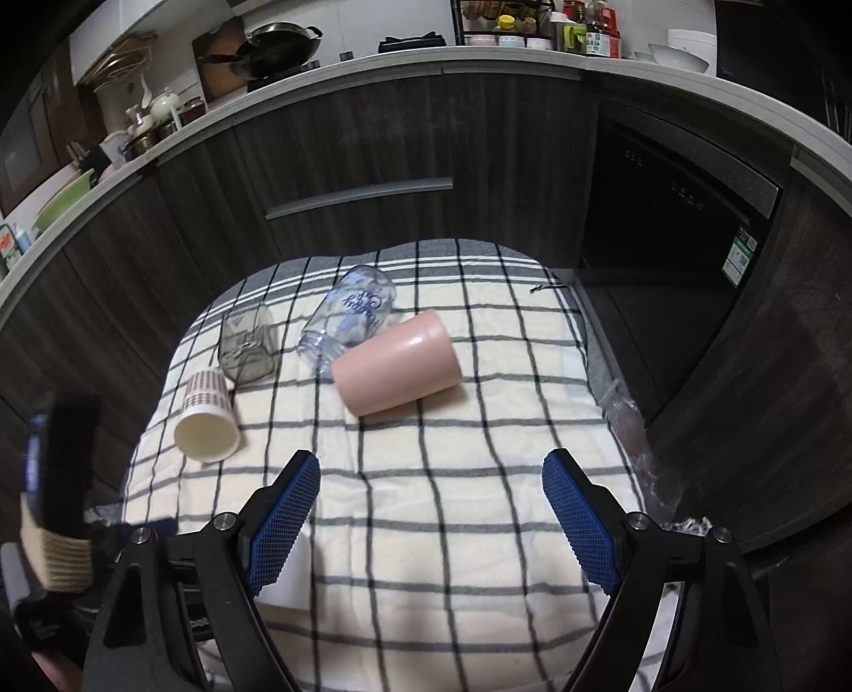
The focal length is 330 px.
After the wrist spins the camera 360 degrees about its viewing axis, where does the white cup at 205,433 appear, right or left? Left
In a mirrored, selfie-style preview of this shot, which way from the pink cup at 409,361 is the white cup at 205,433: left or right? Right
